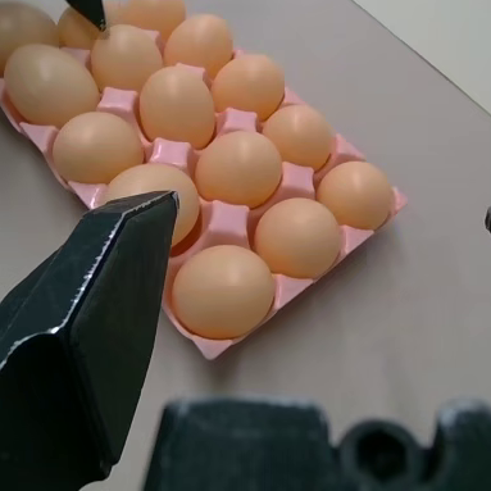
To pick up the egg at (223, 286), how wide is it across?
A) 4.0 centimetres B) 6.4 centimetres
Answer: A
Find the distance between the egg at (223, 286) and the camera.
A) 95.1 centimetres B) 44.0 centimetres C) 20.4 centimetres
Answer: C
